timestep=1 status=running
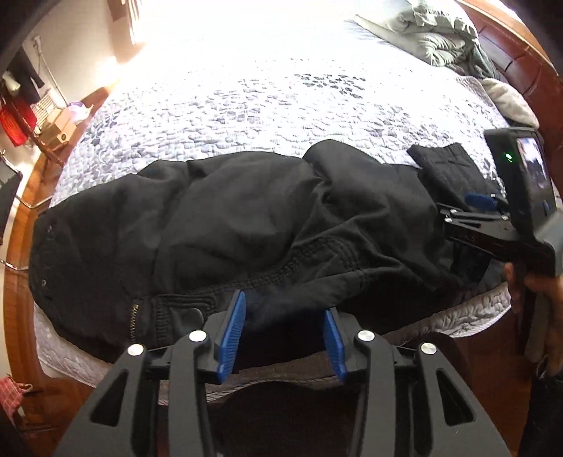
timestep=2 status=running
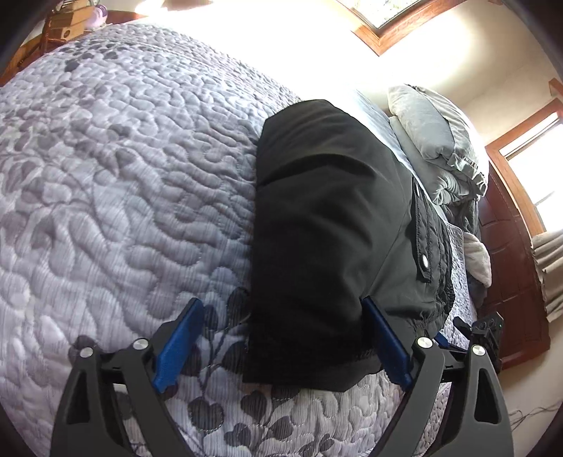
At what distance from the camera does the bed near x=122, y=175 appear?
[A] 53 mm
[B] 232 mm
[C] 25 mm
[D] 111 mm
D

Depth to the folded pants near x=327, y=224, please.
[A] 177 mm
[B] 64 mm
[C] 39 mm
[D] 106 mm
D

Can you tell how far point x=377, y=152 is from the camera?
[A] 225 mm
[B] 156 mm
B

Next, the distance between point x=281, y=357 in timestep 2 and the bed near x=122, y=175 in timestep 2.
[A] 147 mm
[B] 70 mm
A

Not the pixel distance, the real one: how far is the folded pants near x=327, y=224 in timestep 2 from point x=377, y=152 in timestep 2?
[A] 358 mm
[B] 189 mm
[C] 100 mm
C

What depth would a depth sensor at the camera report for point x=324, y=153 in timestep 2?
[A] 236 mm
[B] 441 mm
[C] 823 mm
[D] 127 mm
D

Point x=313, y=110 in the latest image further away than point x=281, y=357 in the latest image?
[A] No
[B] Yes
B

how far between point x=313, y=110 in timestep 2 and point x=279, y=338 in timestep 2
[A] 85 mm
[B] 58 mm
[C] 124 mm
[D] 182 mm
D

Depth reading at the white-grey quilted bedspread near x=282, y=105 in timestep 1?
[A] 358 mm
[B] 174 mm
A

